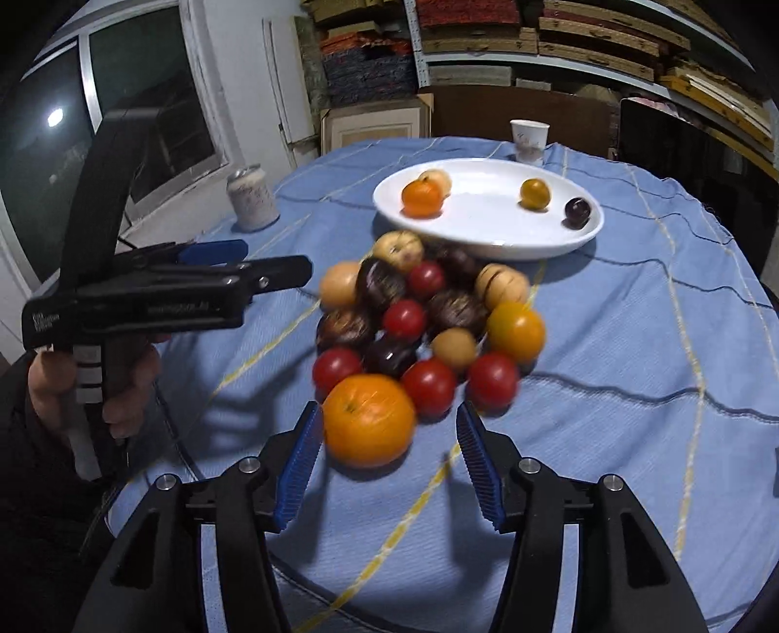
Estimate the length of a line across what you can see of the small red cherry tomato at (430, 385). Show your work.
Physical span ≈ 3.0 cm
Edge pixels: (418, 362), (445, 411)
Apparent span = sqrt((445 - 418)^2 + (411 - 362)^2) = 56 px
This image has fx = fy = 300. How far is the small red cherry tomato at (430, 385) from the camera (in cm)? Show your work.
Distance from the camera = focal length * physical span / apparent span = 300 * 3.0 / 56 = 16.1 cm
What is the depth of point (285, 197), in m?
0.46
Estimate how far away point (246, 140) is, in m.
1.11
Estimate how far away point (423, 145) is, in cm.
59.9
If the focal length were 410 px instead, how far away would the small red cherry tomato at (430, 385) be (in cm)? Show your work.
Distance from the camera = focal length * physical span / apparent span = 410 * 3.0 / 56 = 22.0 cm
